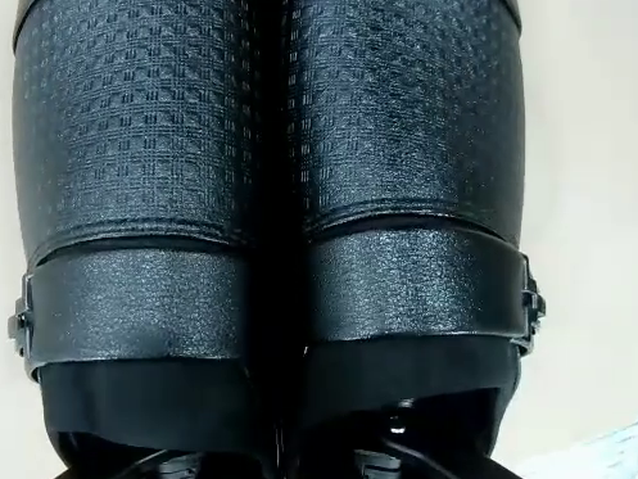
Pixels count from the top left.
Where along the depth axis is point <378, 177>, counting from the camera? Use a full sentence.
Point <378, 177> sits 10.4 centimetres from the camera.
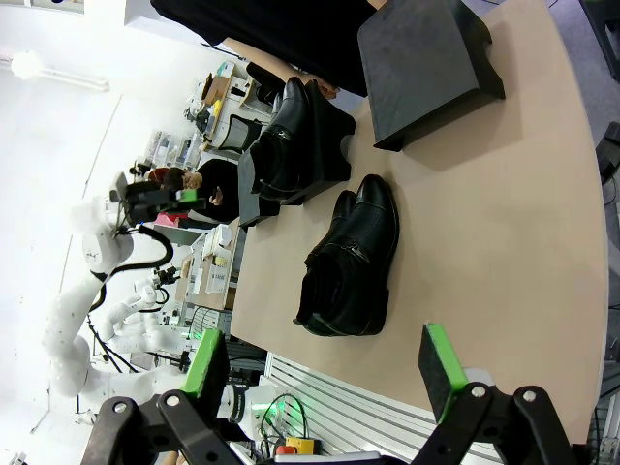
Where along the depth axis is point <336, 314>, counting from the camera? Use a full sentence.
Point <336, 314> sits 49.0 centimetres from the camera.
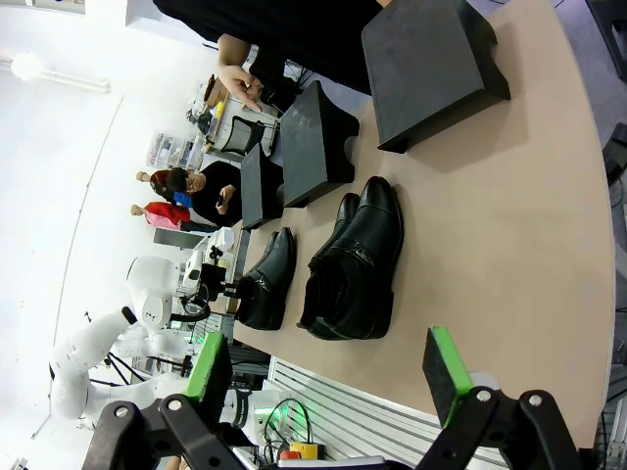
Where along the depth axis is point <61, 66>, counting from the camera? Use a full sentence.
Point <61, 66> sits 394.7 centimetres from the camera.
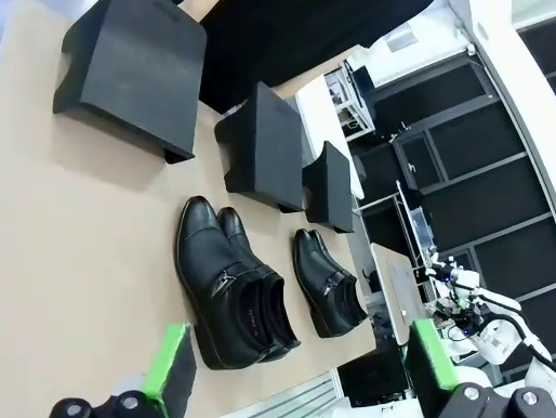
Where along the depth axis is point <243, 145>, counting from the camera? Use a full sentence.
Point <243, 145> sits 77.1 centimetres from the camera.
